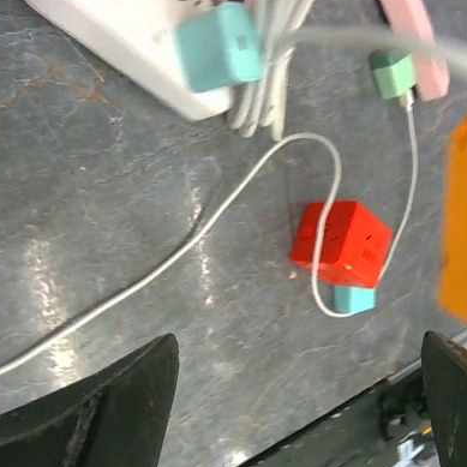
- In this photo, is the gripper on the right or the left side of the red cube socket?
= left
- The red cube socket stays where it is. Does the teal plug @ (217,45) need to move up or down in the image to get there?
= down
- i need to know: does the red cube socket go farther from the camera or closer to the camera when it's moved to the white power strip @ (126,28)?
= closer
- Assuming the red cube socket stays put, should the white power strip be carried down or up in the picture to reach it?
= down
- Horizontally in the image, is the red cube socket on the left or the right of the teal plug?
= right
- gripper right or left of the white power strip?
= right
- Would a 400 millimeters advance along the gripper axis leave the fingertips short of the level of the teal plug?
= no
